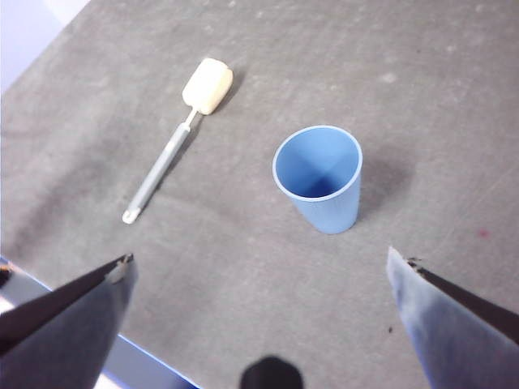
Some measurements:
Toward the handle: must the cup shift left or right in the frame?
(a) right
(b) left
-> b
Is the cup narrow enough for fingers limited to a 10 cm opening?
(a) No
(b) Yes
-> b
